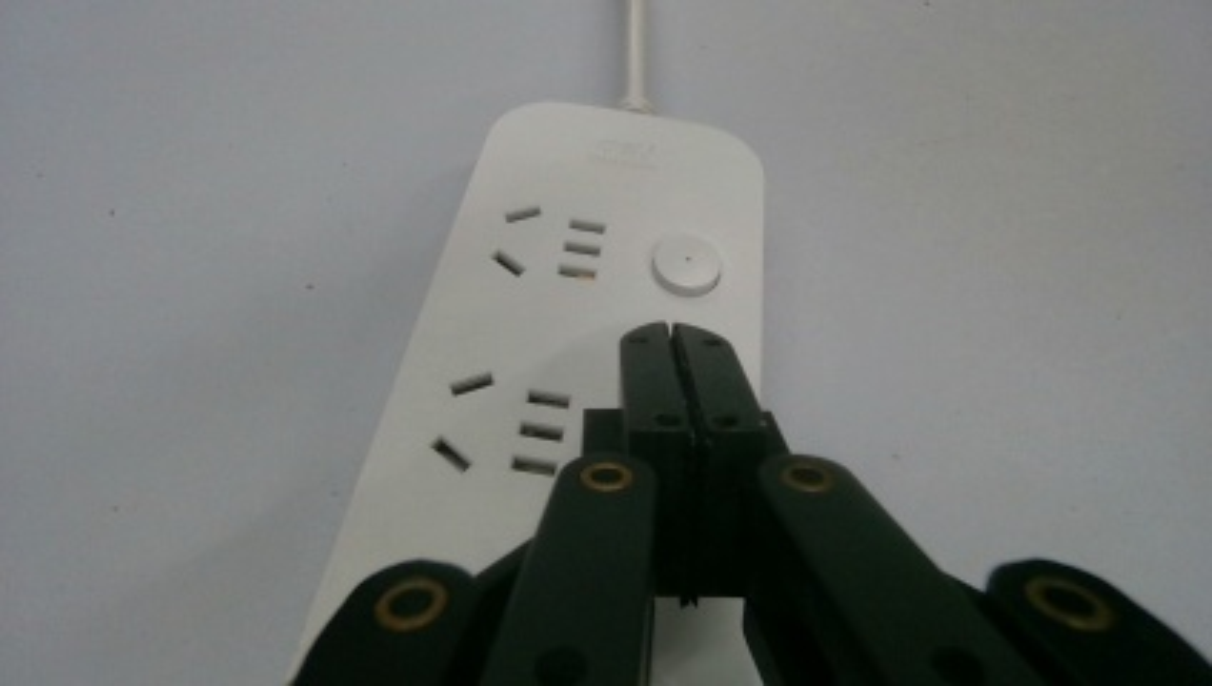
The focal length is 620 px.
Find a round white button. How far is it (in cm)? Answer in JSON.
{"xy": [687, 264], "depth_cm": 13.0}
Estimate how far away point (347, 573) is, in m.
0.095
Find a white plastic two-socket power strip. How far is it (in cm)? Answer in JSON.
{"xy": [604, 244], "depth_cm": 13.3}
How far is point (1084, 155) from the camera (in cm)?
20.5
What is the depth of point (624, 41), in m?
0.221
